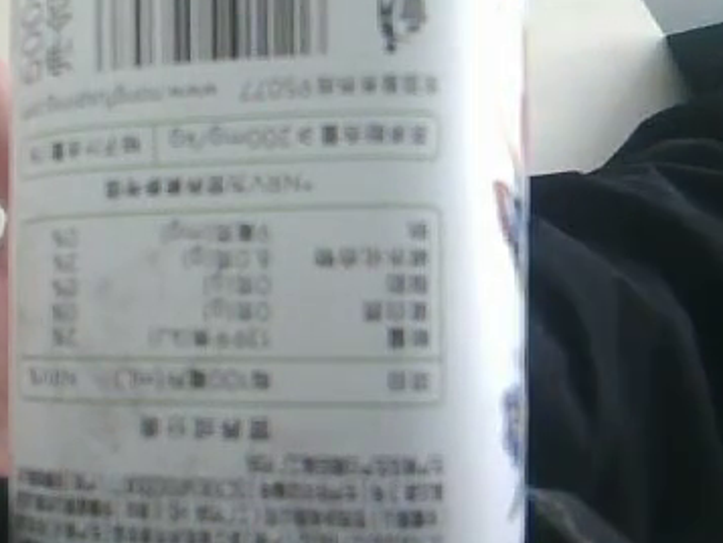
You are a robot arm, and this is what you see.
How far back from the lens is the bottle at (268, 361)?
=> 8.9 centimetres
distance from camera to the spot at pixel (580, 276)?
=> 31.3 centimetres
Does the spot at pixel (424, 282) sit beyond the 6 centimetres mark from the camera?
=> yes
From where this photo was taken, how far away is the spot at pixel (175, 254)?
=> 9.1 centimetres
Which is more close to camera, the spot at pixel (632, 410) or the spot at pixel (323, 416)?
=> the spot at pixel (323, 416)
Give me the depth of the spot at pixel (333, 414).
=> 8.9 centimetres
